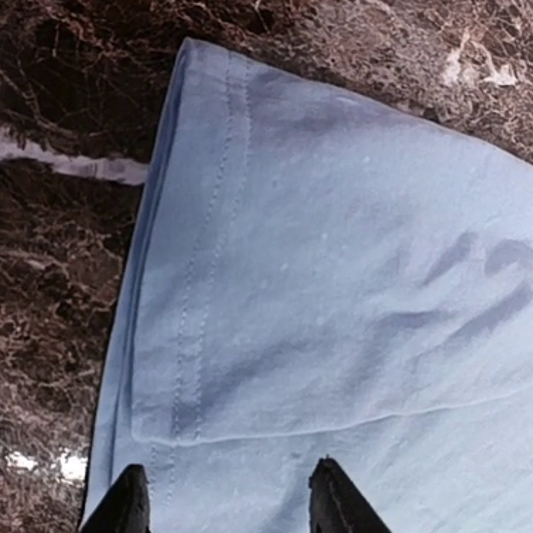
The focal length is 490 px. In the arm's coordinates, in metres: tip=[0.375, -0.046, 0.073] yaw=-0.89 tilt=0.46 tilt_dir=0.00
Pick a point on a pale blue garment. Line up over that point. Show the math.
Pale blue garment: at (363, 288)
Going straight down, the gripper lands at: (183, 398)
Gap right in the image ≈ 0.062 m
Gap up in the image ≈ 0.028 m
Image right, in the arm's axes = (cos(yaw), sin(yaw)) = (cos(-0.89), sin(-0.89)) = (0.629, -0.777)
Image up, in the arm's axes = (-sin(yaw), cos(yaw)) = (0.777, 0.629)
Move = gap right × image right + gap up × image up = 0.062 × (0.629, -0.777) + 0.028 × (0.777, 0.629) = (0.061, -0.031) m
New position = tip + move = (0.375, -0.046) + (0.061, -0.031) = (0.436, -0.077) m
Length of the move = √(0.061² + (-0.031)²) = 0.068 m
Lined up to begin with (within 0.02 m)? 0.068 ≥ 0.02, so no
